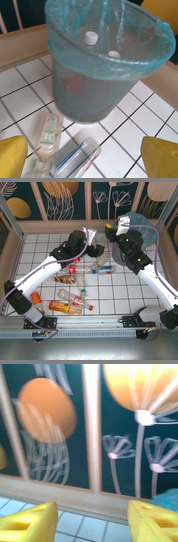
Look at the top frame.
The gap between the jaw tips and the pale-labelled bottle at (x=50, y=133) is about 28 centimeters.
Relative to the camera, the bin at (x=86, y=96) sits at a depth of 32 centimeters.
